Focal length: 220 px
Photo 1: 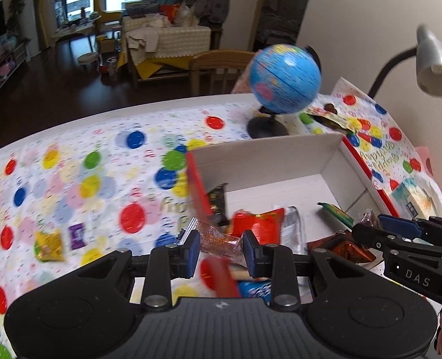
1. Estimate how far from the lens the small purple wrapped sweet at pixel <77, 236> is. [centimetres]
28.6 cm.
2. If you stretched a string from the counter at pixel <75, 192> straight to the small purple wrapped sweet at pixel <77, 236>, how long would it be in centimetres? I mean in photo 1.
8.9 cm.
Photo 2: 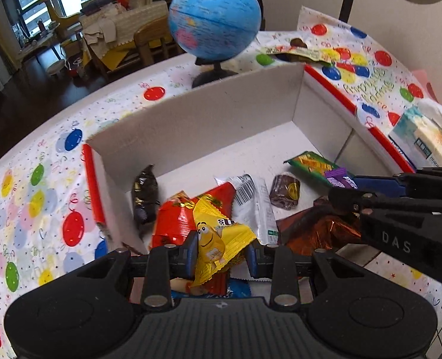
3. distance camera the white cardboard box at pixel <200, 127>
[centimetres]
25.9 cm.
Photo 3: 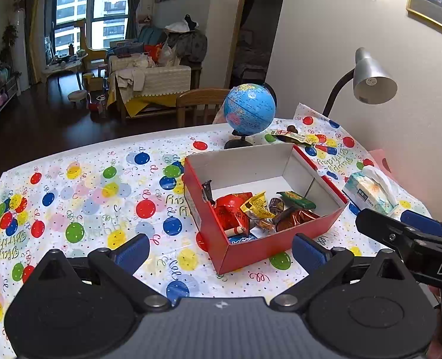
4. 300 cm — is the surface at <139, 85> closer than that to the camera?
Yes.
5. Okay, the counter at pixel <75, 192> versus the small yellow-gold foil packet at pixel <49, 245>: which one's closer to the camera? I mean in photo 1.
The small yellow-gold foil packet.
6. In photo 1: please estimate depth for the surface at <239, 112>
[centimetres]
53.2 cm.
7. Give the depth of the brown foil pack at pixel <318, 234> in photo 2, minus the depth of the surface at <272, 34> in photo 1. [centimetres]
-257.6 cm.
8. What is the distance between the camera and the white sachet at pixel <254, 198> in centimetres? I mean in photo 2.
23.4 cm.
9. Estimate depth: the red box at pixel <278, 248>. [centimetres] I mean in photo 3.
38.8 cm.
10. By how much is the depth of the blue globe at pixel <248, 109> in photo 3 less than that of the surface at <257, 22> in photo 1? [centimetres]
122.6 cm.
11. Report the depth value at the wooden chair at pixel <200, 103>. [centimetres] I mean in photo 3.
99.4 cm.
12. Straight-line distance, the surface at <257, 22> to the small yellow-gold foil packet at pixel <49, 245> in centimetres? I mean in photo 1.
230.0 cm.
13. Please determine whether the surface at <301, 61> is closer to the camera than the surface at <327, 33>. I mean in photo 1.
Yes.
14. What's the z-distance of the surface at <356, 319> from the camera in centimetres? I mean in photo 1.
4.4 cm.
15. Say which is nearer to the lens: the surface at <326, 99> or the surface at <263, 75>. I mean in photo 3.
The surface at <326, 99>.
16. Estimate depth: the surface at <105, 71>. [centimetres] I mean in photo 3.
336.3 cm.
